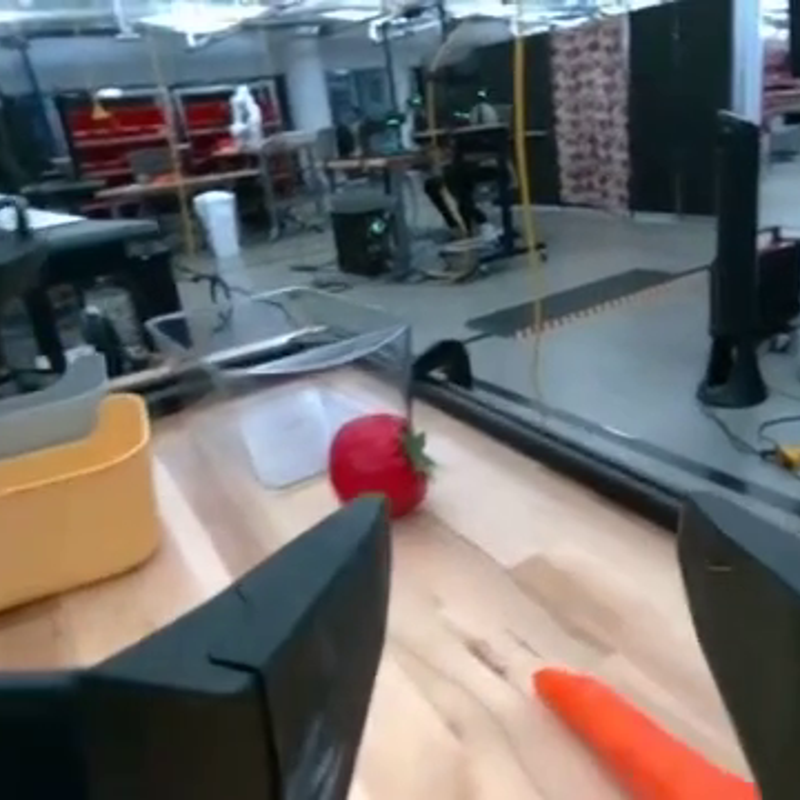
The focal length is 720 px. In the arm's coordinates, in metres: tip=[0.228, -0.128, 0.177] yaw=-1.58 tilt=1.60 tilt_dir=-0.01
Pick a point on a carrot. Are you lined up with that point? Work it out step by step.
Carrot: pixel (654, 765)
Spot straight below the gripper: below the image
Offset right in the image ≈ 0.040 m
Offset up in the image ≈ 0.104 m
Image right, in the arm's axes = (cos(yaw), sin(yaw)) = (cos(-1.58), sin(-1.58)) = (-0.009, -1.000)
Image up, in the arm's axes = (-sin(yaw), cos(yaw)) = (1.000, -0.009)
Move = offset right · image right + offset up · image up = 0.040 · (-0.009, -1.000) + 0.104 · (1.000, -0.009) = (0.104, -0.041) m
Goal = tip + move = (0.228, -0.128) + (0.104, -0.041) = (0.332, -0.169) m
Distance to move = √(0.104² + (-0.041)²) = 0.112 m
Lined up (within 0.02 m)? 0.112 ≥ 0.02, so no
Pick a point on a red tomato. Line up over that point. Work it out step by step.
Red tomato: pixel (378, 465)
Spot straight below the gripper: below the image
Offset right in the image ≈ -0.084 m
Offset up in the image ≈ 0.323 m
Image right, in the arm's axes = (cos(yaw), sin(yaw)) = (cos(-1.58), sin(-1.58)) = (-0.009, -1.000)
Image up, in the arm's axes = (-sin(yaw), cos(yaw)) = (1.000, -0.009)
Move = offset right · image right + offset up · image up = -0.084 · (-0.009, -1.000) + 0.323 · (1.000, -0.009) = (0.324, 0.081) m
Goal = tip + move = (0.228, -0.128) + (0.324, 0.081) = (0.552, -0.047) m
Distance to move = √(0.324² + 0.081²) = 0.334 m
Lined up to begin with (within 0.02 m)? 0.334 ≥ 0.02, so no
